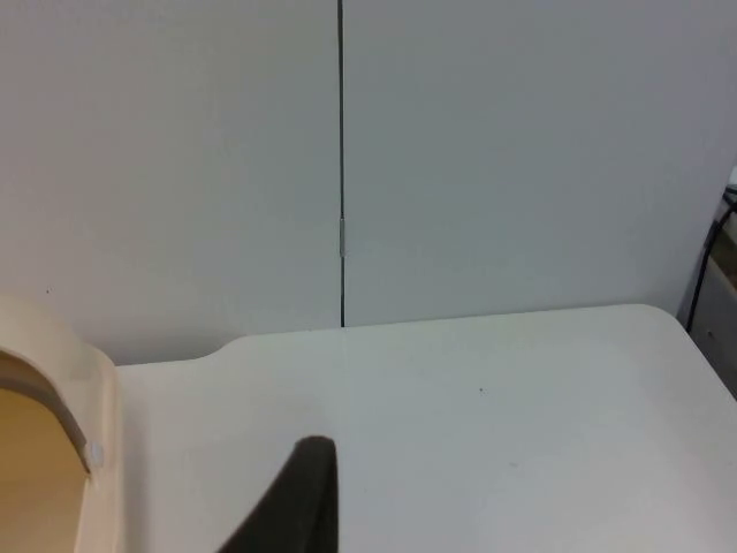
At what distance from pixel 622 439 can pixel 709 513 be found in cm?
9.4

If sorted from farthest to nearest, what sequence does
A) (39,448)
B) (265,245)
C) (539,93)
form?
1. (265,245)
2. (539,93)
3. (39,448)

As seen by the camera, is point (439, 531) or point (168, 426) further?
point (168, 426)

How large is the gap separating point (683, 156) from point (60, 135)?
569mm

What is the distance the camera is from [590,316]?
31.31 inches

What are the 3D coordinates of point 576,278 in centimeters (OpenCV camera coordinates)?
(23.0, -2.1, 77.6)

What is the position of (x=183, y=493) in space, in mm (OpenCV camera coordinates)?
(-156, 167, 600)

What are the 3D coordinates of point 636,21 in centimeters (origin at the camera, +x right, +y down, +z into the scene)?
(22.3, -22.9, 58.9)

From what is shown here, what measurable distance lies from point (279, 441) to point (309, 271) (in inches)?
6.91

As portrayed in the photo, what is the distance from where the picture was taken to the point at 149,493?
0.60 meters

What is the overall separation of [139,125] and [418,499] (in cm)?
39.2

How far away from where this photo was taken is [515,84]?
0.61 meters

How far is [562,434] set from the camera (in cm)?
65.6

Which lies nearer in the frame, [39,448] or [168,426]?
[39,448]

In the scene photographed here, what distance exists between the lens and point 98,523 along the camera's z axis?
0.43 m

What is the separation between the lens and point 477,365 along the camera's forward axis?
0.73m

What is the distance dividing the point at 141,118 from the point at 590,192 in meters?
0.43

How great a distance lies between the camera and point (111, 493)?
0.45m

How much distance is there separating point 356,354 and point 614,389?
262mm

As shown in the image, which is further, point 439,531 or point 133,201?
point 133,201

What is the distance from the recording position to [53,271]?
67.2 cm

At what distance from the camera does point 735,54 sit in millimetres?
623

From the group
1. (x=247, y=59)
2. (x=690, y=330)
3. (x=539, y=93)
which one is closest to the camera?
(x=247, y=59)
